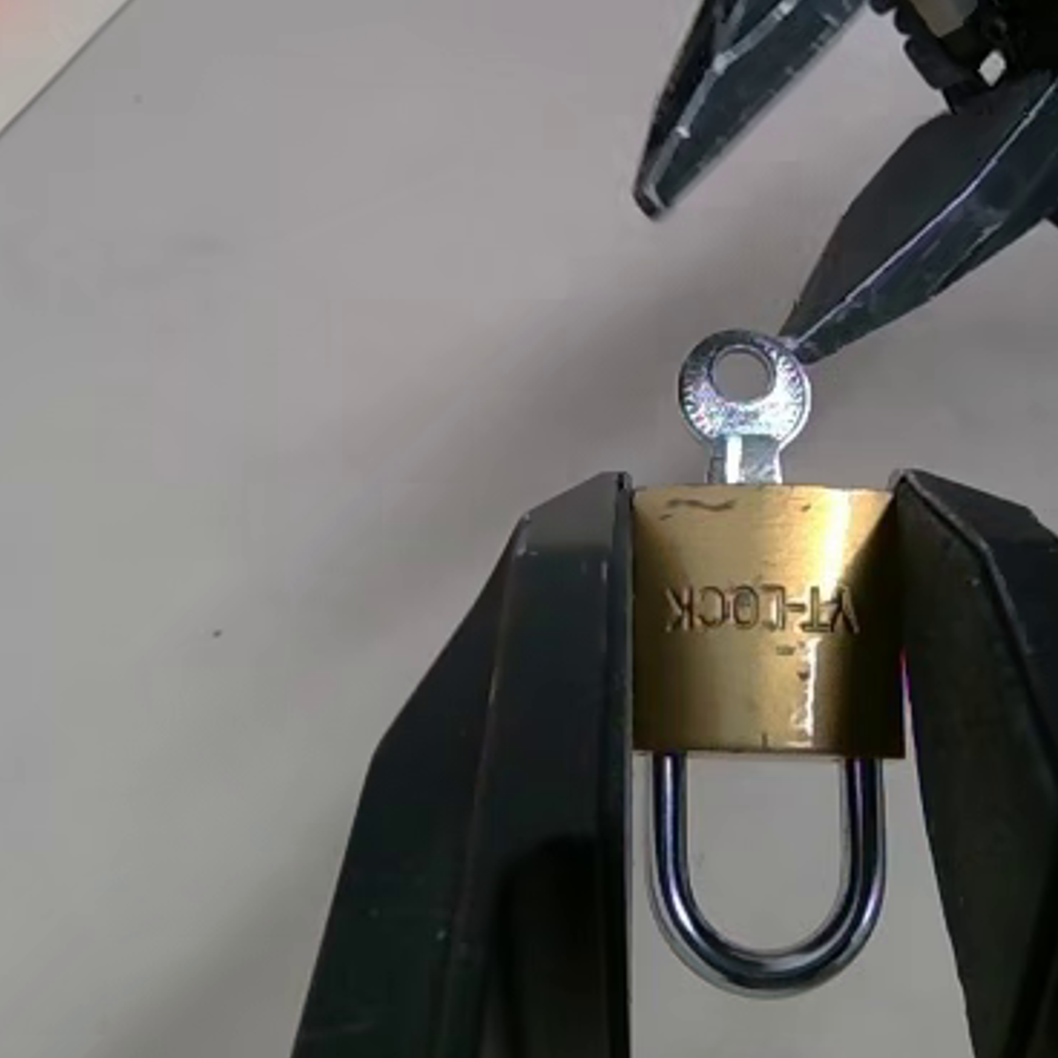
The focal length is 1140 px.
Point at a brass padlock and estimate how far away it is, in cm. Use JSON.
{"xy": [763, 579], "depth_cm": 9.9}
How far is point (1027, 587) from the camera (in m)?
0.078
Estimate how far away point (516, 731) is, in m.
0.068
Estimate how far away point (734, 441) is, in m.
0.111
